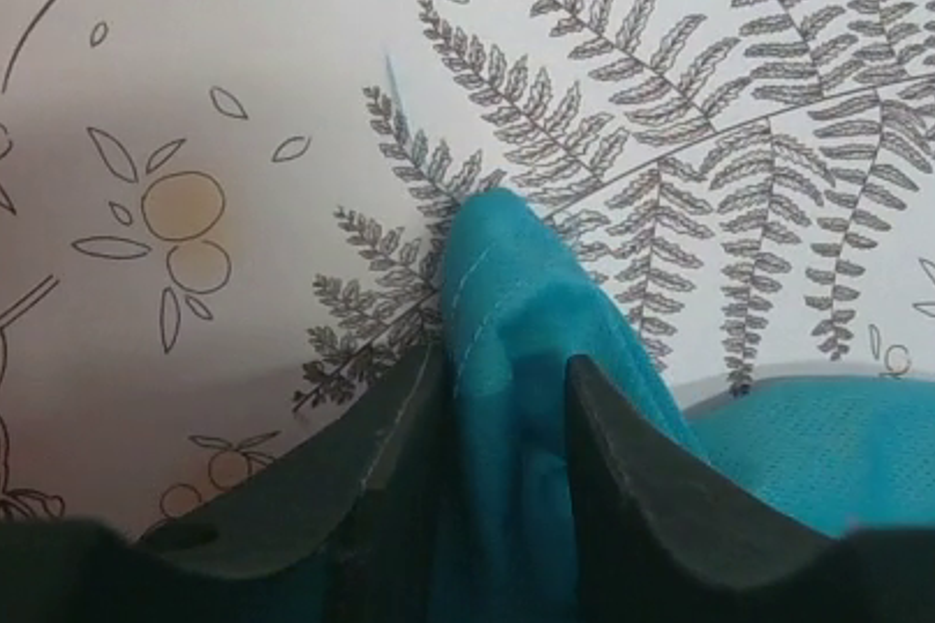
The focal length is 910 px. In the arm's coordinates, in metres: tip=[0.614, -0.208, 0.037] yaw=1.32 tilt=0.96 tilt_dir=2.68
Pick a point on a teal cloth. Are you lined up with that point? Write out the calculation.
Teal cloth: pixel (841, 450)
Spot straight below the gripper: (499, 370)
Offset right in the picture ≈ 0.068 m
Offset up in the picture ≈ -0.017 m
Picture right, in the arm's axes = (cos(yaw), sin(yaw)) = (cos(1.32), sin(1.32)) = (0.248, 0.969)
Picture up, in the arm's axes = (-sin(yaw), cos(yaw)) = (-0.969, 0.248)
Move = offset right * picture right + offset up * picture up = 0.068 * (0.248, 0.969) + (-0.017) * (-0.969, 0.248) = (0.033, 0.062) m
New position = tip + move = (0.614, -0.208) + (0.033, 0.062) = (0.647, -0.146) m
Distance to move = sqrt(0.033^2 + 0.062^2) = 0.070 m
Lined up (within 0.02 m)? 0.070 >= 0.02, so no
